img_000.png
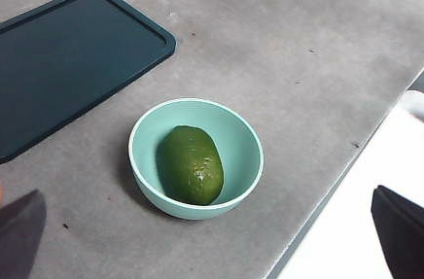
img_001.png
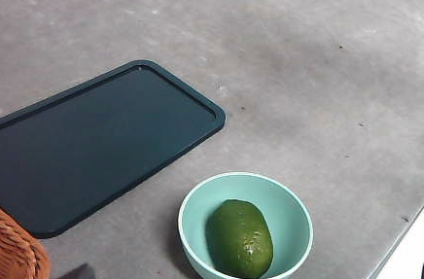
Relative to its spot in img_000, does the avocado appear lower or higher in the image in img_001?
lower
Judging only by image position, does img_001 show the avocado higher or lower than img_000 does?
lower
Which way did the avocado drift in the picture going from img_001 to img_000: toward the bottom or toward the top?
toward the top
